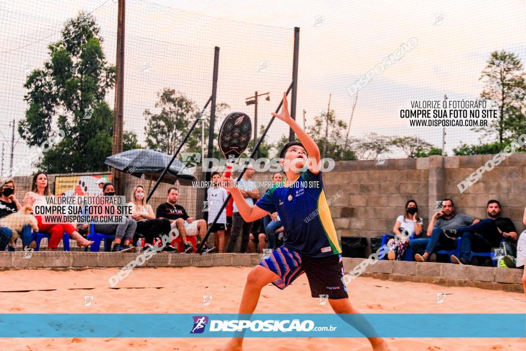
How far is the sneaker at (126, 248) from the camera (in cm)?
903.1
